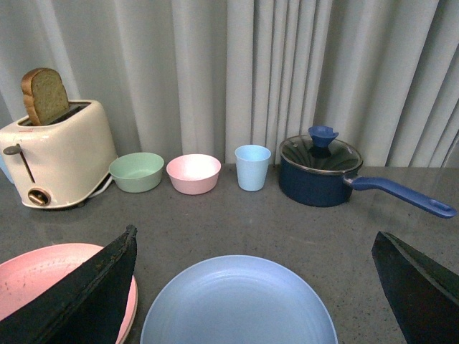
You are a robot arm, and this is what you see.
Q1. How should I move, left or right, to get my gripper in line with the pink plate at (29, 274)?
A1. left

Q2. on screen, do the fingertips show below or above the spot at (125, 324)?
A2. above

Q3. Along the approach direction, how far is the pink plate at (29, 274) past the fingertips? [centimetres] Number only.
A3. 20.0

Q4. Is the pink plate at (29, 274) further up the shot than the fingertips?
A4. no

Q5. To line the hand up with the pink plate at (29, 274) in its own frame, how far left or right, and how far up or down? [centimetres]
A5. 29.3 left and 25.3 down

